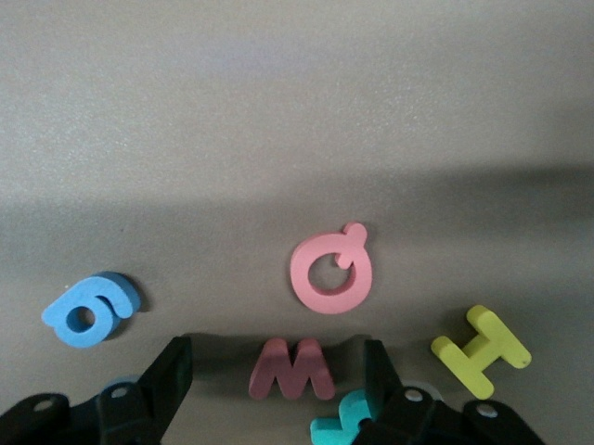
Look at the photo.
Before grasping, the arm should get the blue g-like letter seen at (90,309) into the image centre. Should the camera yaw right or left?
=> left
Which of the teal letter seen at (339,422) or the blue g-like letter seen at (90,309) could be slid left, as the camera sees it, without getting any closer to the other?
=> the blue g-like letter
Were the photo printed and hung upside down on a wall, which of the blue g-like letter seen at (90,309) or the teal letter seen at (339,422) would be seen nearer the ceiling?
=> the teal letter
